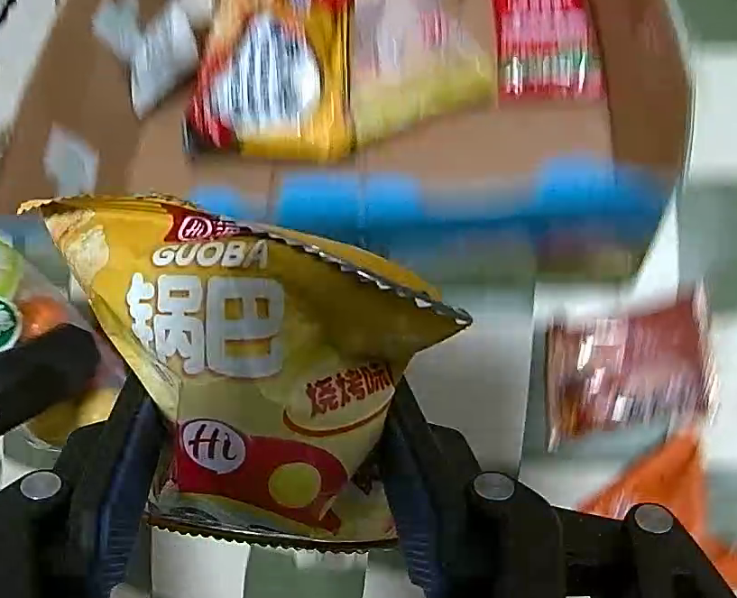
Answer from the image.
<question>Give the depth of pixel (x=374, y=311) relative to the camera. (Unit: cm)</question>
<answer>9.4 centimeters</answer>
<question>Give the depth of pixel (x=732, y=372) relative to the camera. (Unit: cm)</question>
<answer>25.4 centimeters</answer>
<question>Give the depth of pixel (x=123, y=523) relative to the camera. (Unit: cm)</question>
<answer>7.4 centimeters</answer>
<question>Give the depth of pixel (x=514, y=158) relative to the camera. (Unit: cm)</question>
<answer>29.5 centimeters</answer>
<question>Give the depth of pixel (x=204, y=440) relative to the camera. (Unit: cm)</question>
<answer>9.2 centimeters</answer>
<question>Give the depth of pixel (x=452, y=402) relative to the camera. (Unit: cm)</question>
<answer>30.3 centimeters</answer>
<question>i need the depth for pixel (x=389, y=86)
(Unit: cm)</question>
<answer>30.3 centimeters</answer>
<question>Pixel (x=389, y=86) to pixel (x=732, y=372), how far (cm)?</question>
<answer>25.3 centimeters</answer>
